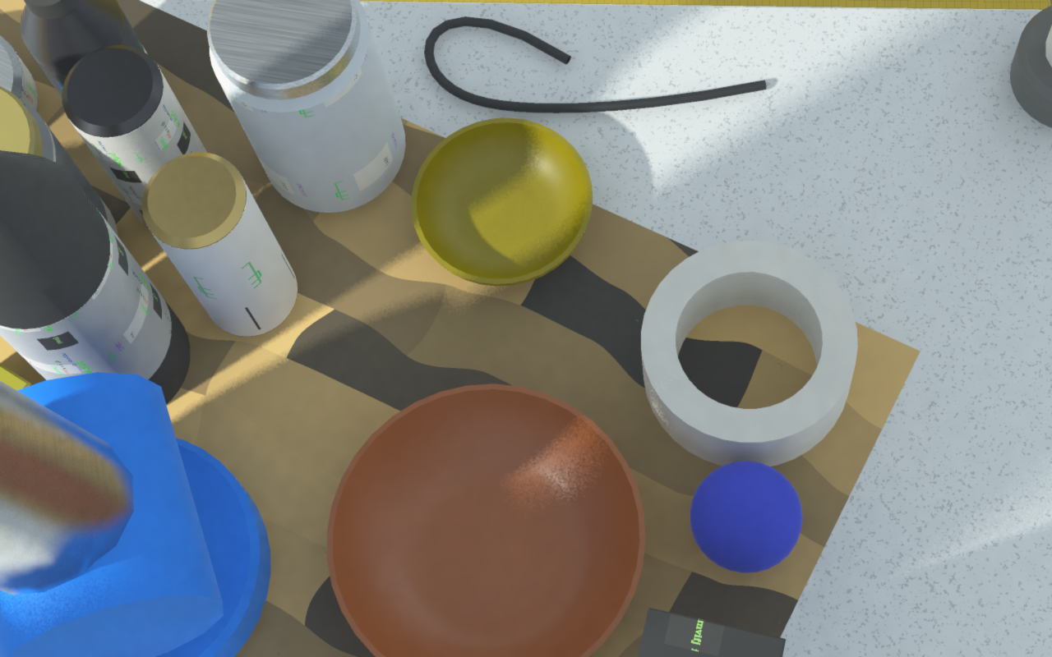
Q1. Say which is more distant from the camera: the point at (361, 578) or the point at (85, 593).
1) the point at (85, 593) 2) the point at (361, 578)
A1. 2

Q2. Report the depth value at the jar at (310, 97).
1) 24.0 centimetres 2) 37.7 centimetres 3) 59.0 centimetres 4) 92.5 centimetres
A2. 4

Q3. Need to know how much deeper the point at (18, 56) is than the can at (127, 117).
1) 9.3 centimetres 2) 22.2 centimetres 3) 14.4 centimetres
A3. 3

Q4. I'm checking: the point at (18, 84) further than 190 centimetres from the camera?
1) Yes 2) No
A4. 2

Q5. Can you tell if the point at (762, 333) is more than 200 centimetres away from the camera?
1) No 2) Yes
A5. 1

